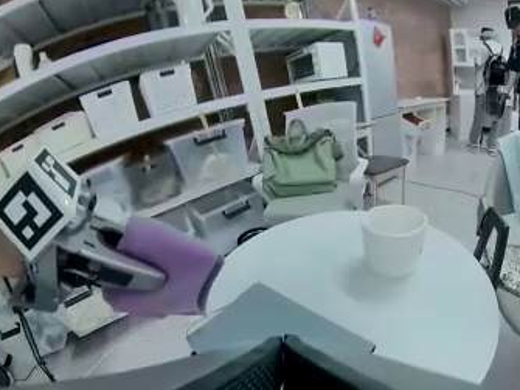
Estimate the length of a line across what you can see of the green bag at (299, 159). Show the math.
Physical size ~ 45.2 cm
Opposite edges: (263, 159), (340, 159)
Apparent size = 340 - 263 = 77 px
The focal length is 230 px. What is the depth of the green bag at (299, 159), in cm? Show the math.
Distance = focal length * physical size / apparent size = 230 * 45.2 / 77 = 135.0 cm
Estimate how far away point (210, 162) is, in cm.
124.4
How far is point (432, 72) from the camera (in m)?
3.133
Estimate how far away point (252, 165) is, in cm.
143.0
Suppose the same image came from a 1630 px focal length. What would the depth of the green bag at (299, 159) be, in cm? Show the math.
Distance = focal length * physical size / apparent size = 1630 * 45.2 / 77 = 956.8 cm
